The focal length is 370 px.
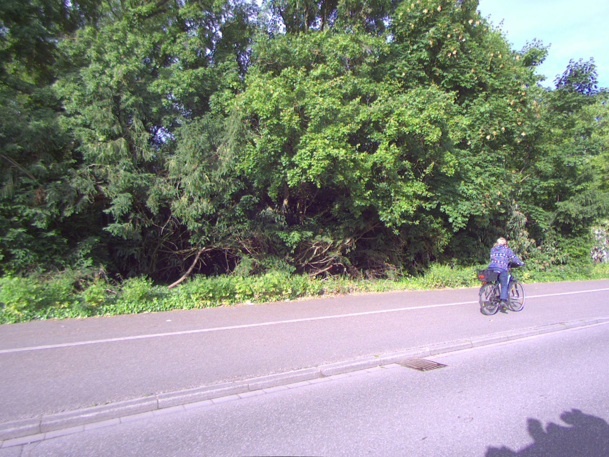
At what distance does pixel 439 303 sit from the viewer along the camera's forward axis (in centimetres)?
900

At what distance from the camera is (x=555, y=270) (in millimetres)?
16201

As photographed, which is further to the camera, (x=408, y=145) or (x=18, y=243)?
(x=408, y=145)

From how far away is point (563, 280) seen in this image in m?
14.6

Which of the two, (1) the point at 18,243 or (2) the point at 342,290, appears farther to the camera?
(2) the point at 342,290

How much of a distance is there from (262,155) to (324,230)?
3.32m

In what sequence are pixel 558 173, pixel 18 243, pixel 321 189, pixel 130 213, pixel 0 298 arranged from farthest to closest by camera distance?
pixel 558 173 > pixel 321 189 > pixel 130 213 > pixel 18 243 > pixel 0 298

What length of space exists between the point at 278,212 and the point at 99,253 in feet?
20.7

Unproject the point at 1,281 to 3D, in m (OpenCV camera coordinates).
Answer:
(-5.60, 0.94, 6.64)

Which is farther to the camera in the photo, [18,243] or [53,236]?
[53,236]

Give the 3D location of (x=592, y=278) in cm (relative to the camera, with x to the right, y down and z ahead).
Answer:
(1172, 194, 1589)

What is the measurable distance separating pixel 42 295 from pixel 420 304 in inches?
313

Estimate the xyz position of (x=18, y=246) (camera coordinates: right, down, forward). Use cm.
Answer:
(-603, 37, 761)

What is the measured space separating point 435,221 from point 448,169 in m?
3.18

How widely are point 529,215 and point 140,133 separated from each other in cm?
1941

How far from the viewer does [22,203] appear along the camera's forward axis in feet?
24.1

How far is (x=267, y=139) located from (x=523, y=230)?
42.1ft

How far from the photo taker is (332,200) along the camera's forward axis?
44.8 ft

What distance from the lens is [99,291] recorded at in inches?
294

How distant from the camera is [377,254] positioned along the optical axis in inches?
540

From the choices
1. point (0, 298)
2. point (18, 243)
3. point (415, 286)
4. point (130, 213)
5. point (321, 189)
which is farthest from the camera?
point (321, 189)

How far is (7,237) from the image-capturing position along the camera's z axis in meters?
7.49

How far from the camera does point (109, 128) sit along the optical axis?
28.9 feet
